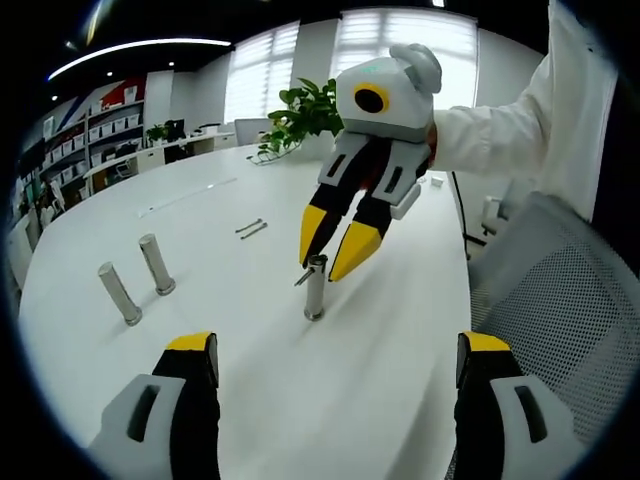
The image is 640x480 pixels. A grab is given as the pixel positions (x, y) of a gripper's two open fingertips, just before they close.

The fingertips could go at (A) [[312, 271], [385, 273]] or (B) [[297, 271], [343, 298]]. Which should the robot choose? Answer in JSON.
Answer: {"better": "B", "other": "slips"}

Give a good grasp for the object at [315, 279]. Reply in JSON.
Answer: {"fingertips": [[274, 295], [343, 279]]}

